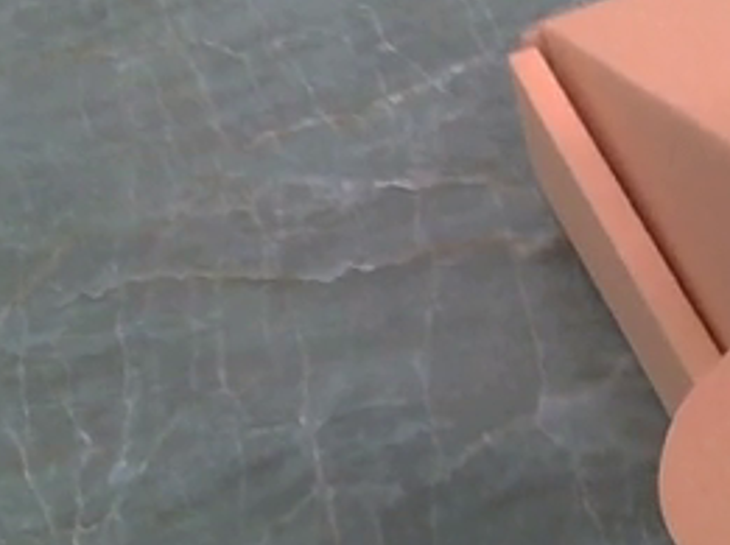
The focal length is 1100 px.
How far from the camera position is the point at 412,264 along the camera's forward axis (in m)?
0.23

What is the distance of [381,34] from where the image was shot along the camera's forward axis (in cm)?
26.7

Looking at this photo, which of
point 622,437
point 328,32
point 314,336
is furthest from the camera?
point 328,32

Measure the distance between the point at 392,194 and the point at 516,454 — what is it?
2.65 inches

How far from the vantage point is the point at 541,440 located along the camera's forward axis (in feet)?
0.65

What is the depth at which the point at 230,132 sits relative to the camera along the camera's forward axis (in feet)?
0.85

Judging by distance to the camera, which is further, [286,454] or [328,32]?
[328,32]

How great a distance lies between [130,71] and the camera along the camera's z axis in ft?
0.91

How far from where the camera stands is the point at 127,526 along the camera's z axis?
8.17 inches

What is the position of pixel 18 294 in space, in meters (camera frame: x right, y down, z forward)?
(-0.073, 0.005, 0.244)

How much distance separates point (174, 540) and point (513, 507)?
0.06 meters

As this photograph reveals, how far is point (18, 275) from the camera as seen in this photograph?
0.25m

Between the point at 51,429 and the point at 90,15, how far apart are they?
0.12 meters

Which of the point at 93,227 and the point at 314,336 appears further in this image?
the point at 93,227

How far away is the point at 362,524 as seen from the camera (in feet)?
0.65

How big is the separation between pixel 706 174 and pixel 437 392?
80 mm

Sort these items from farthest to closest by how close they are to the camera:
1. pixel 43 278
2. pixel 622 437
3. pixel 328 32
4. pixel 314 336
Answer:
pixel 328 32
pixel 43 278
pixel 314 336
pixel 622 437

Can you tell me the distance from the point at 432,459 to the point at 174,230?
8.1 cm

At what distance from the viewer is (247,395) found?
218mm

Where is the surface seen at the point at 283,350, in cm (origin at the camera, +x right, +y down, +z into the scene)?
(-1.5, 1.5, 22.2)

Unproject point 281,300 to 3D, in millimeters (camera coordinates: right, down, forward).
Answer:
(-17, 6, 229)

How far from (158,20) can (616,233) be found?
0.16m

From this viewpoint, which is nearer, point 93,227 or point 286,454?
point 286,454
